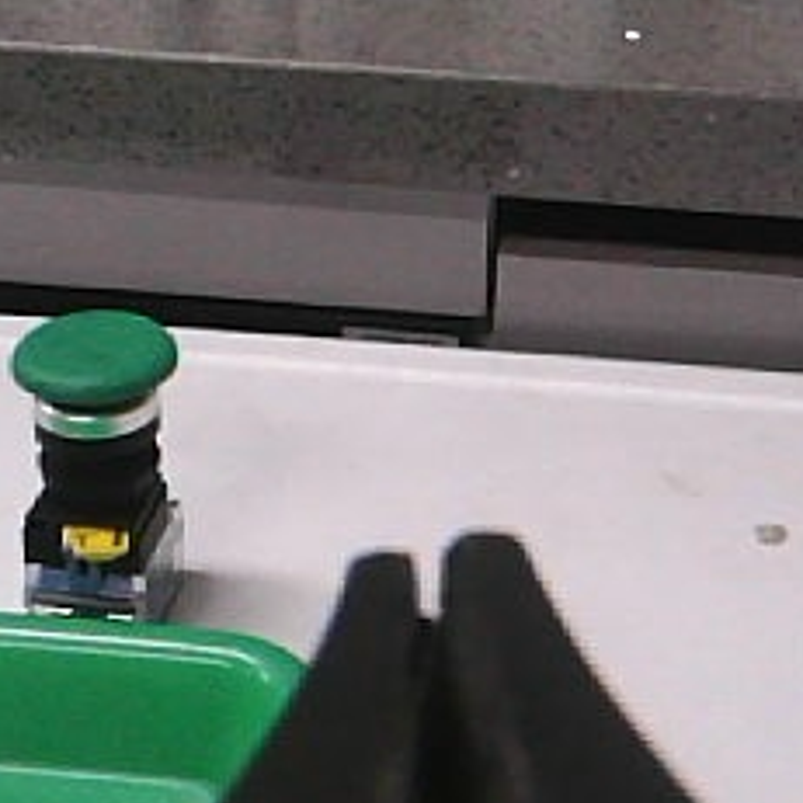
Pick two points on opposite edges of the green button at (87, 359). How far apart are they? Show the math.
True span ≈ 3.7 cm
Opposite edges: (12, 359), (175, 359)
Span in the image = 175 - 12 = 163 px
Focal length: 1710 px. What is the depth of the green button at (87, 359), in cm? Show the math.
Depth = focal length · true span / span in the image = 1710 · 3.7 / 163 = 38.8 cm
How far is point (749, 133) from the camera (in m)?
0.514
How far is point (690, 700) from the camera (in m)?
0.409
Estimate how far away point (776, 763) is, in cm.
39.0
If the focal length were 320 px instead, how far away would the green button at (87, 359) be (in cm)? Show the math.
Depth = focal length · true span / span in the image = 320 · 3.7 / 163 = 7.3 cm
